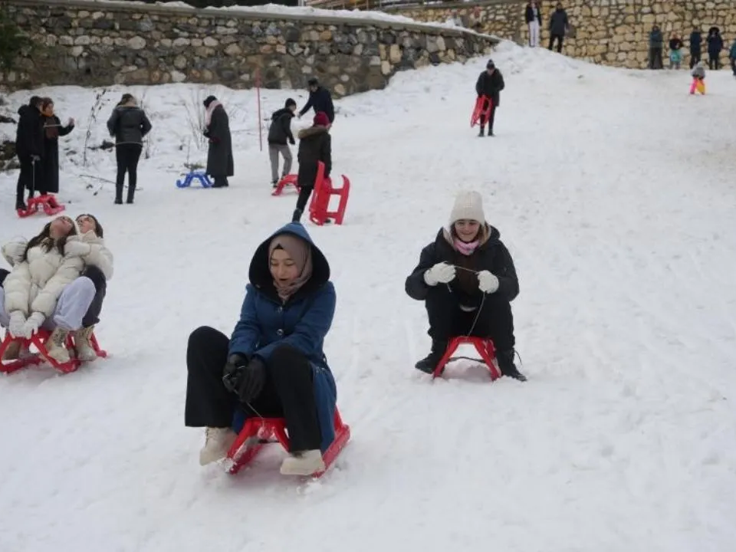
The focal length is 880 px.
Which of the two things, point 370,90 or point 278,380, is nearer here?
point 278,380

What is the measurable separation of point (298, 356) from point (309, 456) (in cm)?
42

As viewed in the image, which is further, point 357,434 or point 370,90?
point 370,90

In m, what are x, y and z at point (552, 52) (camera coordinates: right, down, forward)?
(5.26, -6.37, 25.15)

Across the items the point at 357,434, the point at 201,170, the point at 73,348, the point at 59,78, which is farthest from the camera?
the point at 59,78

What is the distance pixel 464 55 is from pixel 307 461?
2148 centimetres

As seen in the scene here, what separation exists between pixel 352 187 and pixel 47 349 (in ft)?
26.5

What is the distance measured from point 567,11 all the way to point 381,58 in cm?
1006

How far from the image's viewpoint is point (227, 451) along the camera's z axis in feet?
12.5

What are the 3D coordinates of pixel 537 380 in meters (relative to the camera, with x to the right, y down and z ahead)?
(1.03, 0.63, 5.33)

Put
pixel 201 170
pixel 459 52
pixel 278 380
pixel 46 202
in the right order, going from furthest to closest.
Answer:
pixel 459 52, pixel 201 170, pixel 46 202, pixel 278 380

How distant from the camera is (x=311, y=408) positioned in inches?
146

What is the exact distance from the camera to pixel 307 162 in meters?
11.1

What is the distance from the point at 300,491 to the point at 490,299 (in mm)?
1885

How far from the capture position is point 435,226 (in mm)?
10467

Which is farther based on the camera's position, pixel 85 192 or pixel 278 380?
pixel 85 192

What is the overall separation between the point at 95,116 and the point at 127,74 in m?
2.53

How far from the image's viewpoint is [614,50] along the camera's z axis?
2898 centimetres

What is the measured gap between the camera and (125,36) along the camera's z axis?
63.5 ft

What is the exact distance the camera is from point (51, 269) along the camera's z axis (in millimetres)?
5623

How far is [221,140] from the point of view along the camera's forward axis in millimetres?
13485

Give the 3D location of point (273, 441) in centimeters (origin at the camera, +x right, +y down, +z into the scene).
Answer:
(-45, 79, 420)

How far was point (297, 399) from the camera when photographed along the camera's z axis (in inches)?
145
